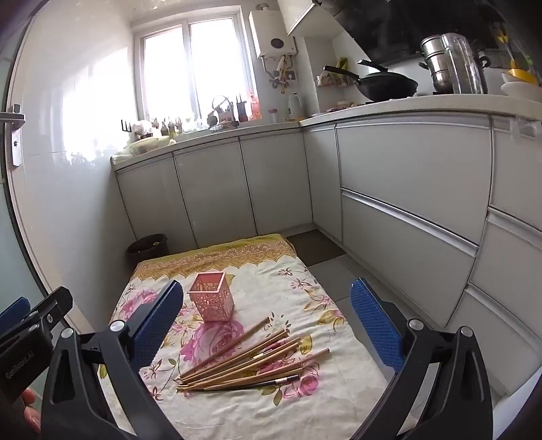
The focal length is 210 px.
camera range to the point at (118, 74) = 98.1 centimeters
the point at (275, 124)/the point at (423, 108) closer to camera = The point at (423, 108)
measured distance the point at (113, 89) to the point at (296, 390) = 181.1 centimeters
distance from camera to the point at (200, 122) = 161.1 centimeters
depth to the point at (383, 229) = 73.9 centimeters
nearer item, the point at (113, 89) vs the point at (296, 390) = The point at (296, 390)
